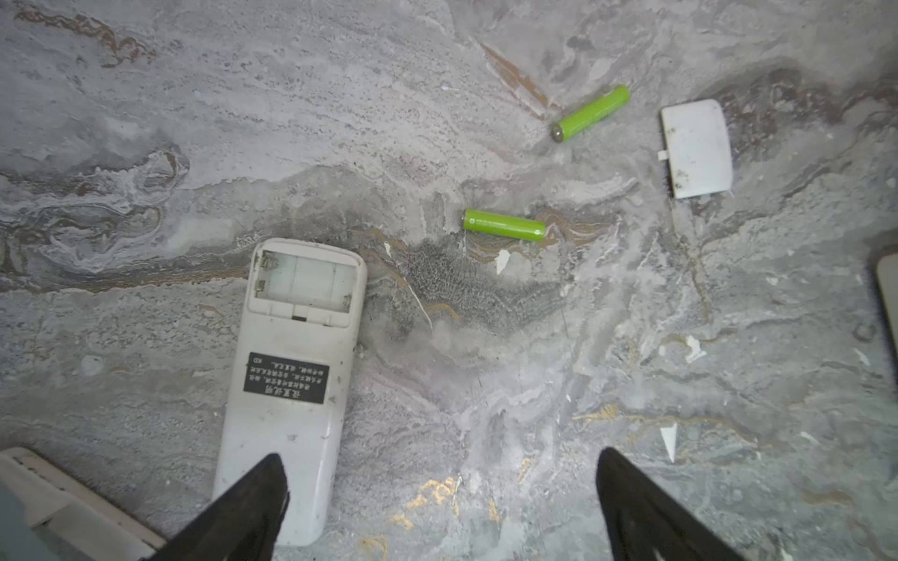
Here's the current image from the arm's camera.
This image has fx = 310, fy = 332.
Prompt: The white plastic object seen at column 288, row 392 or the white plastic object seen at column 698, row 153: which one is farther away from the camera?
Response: The white plastic object seen at column 698, row 153 sits farther back.

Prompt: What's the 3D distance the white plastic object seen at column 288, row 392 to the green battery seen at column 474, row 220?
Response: Close to 11.9 centimeters.

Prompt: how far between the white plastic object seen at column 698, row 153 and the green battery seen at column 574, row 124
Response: They're about 7.3 centimeters apart.

